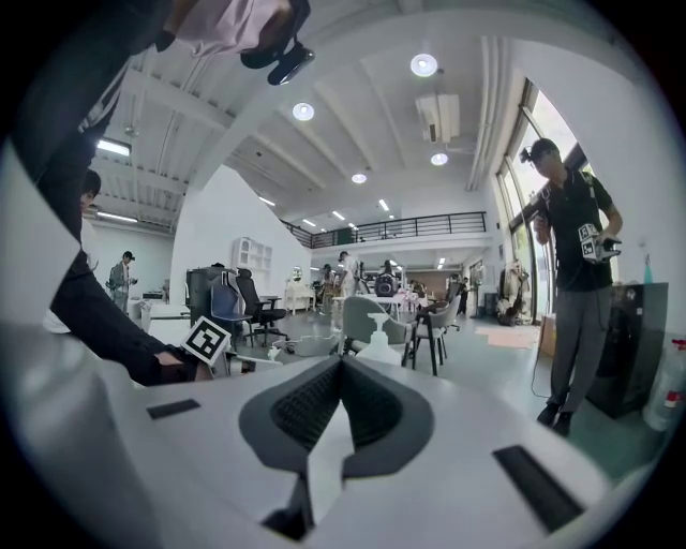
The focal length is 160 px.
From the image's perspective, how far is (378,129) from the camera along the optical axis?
440.5 centimetres

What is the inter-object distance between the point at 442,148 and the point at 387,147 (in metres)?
2.04

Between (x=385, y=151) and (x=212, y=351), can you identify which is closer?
(x=212, y=351)

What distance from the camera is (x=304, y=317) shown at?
168.78 inches

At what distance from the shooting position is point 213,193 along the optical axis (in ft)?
9.19

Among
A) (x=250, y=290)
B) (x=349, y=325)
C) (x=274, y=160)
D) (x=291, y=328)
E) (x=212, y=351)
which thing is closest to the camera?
(x=212, y=351)

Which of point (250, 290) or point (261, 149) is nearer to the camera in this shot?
point (250, 290)

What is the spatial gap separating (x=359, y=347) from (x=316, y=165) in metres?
7.42

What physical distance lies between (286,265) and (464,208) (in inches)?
271.20

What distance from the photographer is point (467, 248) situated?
16.830ft

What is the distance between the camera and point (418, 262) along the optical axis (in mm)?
6865

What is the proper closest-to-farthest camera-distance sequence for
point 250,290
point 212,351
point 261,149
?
point 212,351 → point 250,290 → point 261,149

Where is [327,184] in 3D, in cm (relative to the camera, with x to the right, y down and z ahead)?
(-87.6, -443.1, 734.3)

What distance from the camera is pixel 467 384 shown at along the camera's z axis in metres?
1.15

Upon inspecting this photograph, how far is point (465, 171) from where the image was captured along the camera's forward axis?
4905mm

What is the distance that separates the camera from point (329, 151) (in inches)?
215.59

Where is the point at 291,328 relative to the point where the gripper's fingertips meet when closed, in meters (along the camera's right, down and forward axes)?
(-1.111, 1.062, 3.042)

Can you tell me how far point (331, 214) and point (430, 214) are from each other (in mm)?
4132

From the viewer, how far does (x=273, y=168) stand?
6.03 meters

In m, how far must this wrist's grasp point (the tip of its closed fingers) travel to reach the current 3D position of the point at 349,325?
0.95

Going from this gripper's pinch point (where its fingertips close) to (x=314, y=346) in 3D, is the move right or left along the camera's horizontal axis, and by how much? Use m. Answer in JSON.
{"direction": "left", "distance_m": 0.449}

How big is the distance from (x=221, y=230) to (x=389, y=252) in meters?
5.64

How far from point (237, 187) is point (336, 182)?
16.199 feet

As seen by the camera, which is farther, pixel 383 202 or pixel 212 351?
pixel 383 202

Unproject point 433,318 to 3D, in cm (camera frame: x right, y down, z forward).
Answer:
(75.4, 37.9, 125.3)

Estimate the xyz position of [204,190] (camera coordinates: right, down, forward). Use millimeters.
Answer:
(-2990, -1791, 2542)

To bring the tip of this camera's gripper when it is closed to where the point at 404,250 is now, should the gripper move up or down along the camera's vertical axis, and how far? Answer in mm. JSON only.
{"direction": "up", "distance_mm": 1000}
